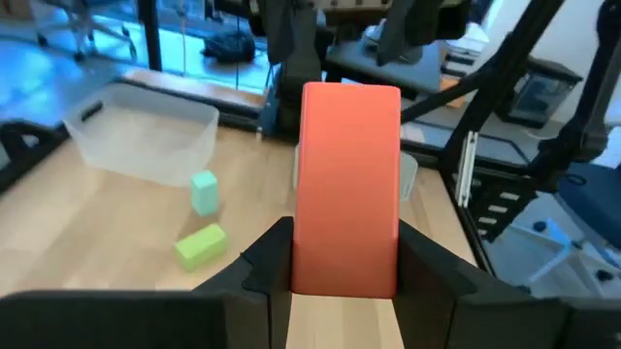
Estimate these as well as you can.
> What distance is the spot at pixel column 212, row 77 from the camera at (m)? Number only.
2.52
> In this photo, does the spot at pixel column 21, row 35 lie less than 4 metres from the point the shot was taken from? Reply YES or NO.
YES.
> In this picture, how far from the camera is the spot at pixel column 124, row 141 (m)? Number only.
0.56
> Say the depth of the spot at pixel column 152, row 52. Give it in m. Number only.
2.06
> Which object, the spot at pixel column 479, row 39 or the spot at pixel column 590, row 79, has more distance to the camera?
spot at pixel column 479, row 39
